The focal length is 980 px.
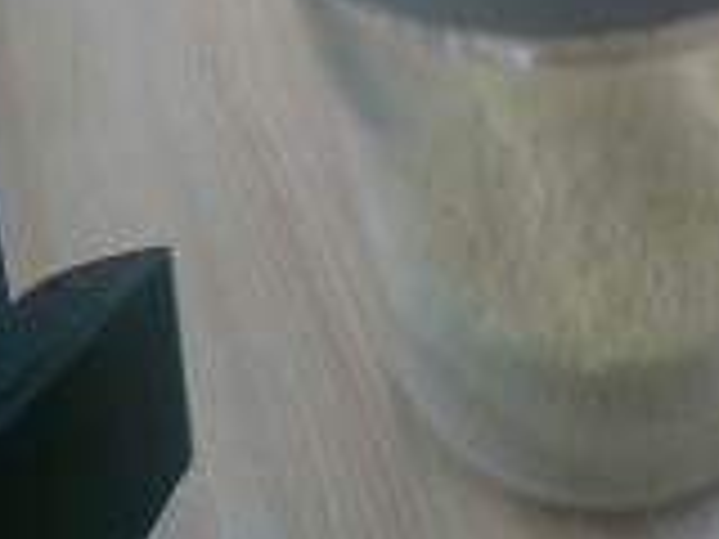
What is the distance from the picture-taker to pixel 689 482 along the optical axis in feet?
0.37

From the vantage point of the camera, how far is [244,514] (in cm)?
13.5

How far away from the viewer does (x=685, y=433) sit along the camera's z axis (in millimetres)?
108

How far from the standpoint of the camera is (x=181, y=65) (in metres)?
0.18

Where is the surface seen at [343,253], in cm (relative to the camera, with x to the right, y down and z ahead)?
(-0.2, -0.3, 15.1)

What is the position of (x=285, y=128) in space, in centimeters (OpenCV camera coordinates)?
(-1.2, -2.4, 16.8)

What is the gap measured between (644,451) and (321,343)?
0.05m

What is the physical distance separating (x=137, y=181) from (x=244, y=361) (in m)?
0.04

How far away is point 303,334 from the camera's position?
144 mm

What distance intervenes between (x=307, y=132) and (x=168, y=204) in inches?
1.00

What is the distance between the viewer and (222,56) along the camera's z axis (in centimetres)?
18.2

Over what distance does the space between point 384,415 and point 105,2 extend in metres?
0.11

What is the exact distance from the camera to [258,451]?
13.7cm

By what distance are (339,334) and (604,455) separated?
0.05 meters

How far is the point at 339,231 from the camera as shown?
0.502 ft

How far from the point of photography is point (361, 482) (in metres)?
0.13

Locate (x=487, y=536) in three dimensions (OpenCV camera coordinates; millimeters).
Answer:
(17, 34, 124)
